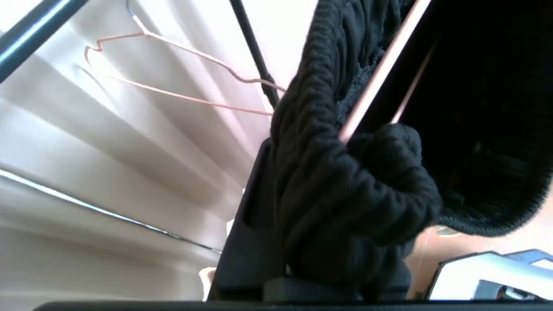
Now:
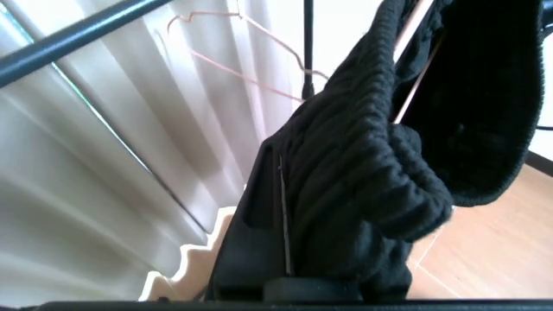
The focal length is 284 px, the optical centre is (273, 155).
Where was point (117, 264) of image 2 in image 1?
out of view
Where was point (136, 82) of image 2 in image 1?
[77, 134]
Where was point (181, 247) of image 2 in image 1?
[200, 273]
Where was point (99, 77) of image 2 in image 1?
[28, 145]
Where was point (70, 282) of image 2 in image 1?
out of view
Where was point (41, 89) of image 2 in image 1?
out of view
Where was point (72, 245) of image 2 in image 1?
out of view
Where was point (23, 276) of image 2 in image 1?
out of view
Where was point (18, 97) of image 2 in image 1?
out of view
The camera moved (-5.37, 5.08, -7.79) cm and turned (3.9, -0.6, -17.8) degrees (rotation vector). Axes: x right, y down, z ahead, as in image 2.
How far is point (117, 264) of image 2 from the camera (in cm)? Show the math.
In image 1: out of view, so can't triangulate
Depth by eye ≈ 104.4 cm
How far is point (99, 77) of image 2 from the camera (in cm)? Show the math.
In image 1: (28, 145)
Lens distortion: small
Without the rotation = (28, 145) rotated by (-3.9, 0.6, 17.8) degrees = (47, 91)
Disparity in x = 47 − 99 = -52 px
Pixels from centre = 47 − 273 = -226 px
Depth = (focal length × move right − pixels from centre × move ahead) ÷ disparity = (284 × (-5.37) − (-226) × (-7.79)) ÷ (-52) = (-1525.08 − 1760.54) ÷ (-52) = -3285.62 ÷ (-52) = 63.2 cm
